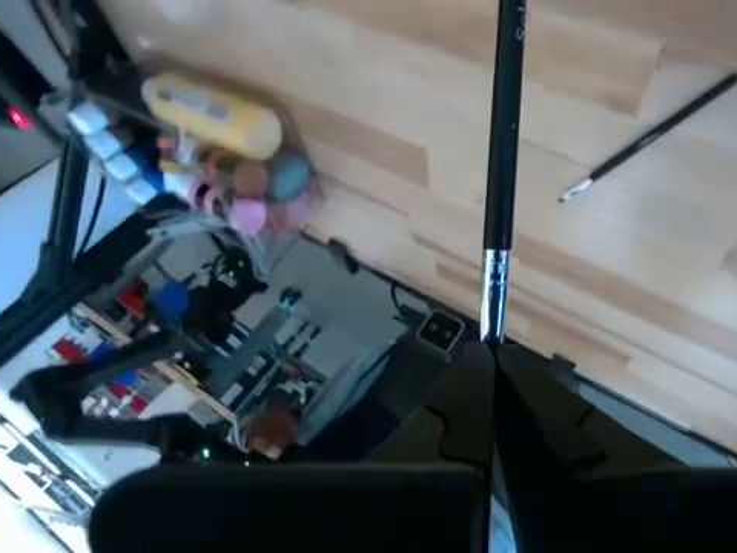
Width across the yellow bottle, please. Spell it out. Answer: Two inches
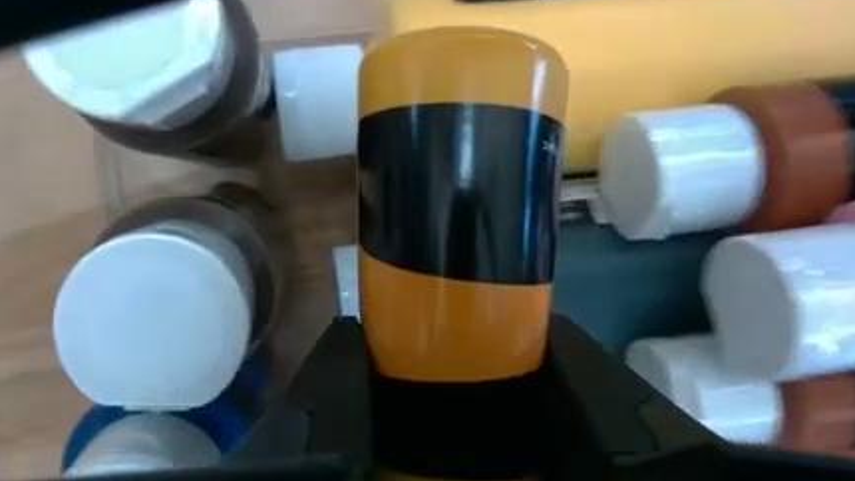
Width across the yellow-and-black banded tube, please. Spell it out. Answer: One inch
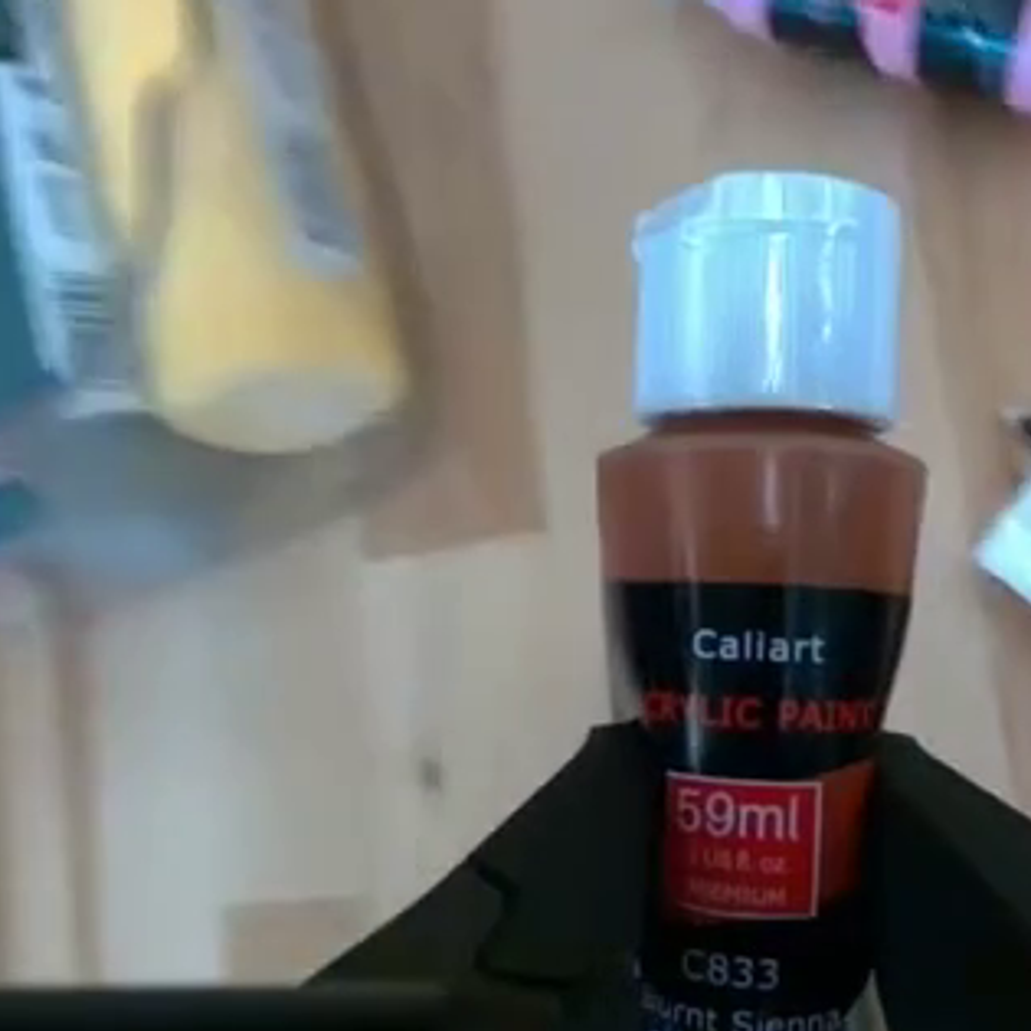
Width across the white cap located at column 770, row 243, please. Spell it out. Answer: One inch
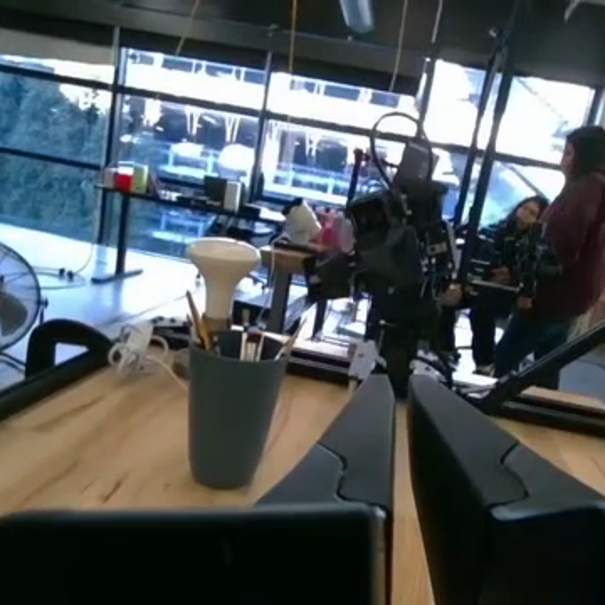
Width across the grey-blue cup, please. Spell it out. Answer: Three inches
